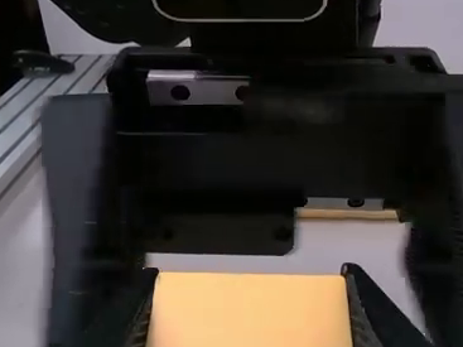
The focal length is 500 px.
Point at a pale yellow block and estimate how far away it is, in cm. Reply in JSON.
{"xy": [264, 340], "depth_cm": 7.6}
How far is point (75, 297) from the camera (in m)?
0.099
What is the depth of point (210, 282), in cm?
8.2
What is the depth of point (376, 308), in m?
0.073
